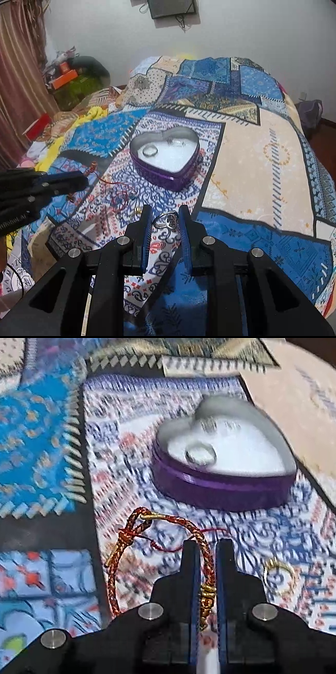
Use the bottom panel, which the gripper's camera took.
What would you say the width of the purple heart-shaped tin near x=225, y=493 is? roughly 9.9 cm
